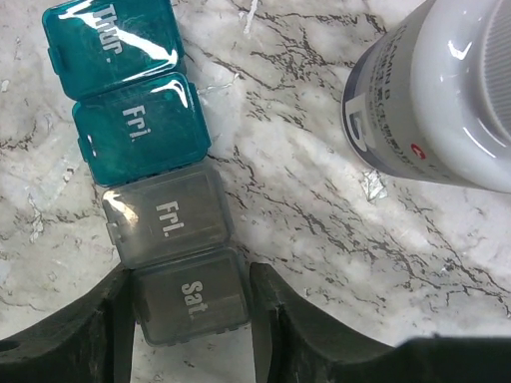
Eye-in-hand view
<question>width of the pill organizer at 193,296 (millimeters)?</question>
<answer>Around 26 mm.</answer>
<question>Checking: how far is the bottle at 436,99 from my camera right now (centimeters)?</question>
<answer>Around 8 cm.</answer>
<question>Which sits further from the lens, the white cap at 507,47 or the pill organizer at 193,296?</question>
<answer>The pill organizer.</answer>
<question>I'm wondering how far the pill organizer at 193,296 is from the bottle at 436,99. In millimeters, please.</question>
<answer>Around 88 mm.</answer>
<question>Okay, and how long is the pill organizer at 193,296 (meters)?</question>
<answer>Around 0.04 m.</answer>
